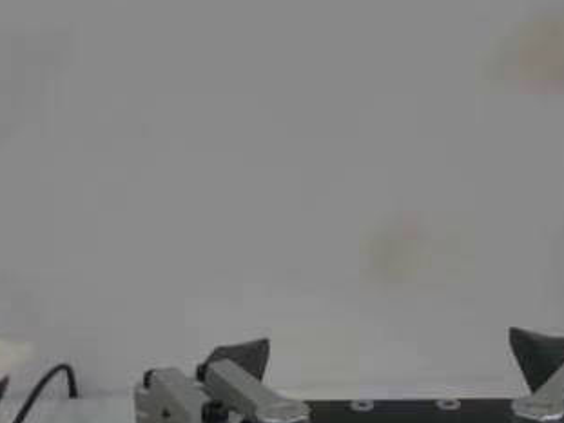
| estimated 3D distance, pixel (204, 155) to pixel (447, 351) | 30.6 cm |
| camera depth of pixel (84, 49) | 57.0 cm |
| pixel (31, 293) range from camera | 64.7 cm |
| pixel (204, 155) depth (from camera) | 57.6 cm |
